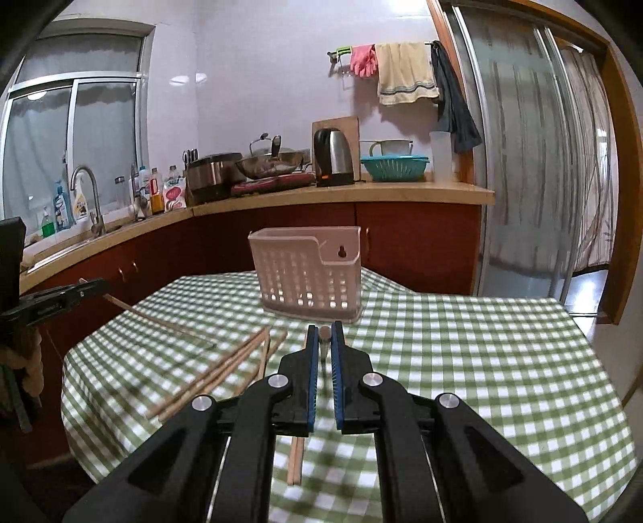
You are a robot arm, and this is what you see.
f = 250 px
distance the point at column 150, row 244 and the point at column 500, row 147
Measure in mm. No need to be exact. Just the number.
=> 1830
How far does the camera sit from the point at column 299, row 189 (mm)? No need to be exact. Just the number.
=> 910
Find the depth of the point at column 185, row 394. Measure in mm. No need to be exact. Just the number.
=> 260
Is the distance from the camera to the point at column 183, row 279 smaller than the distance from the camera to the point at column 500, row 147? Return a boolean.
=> true
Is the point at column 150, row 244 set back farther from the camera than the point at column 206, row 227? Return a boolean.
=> false
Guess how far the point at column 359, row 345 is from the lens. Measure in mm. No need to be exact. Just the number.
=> 344
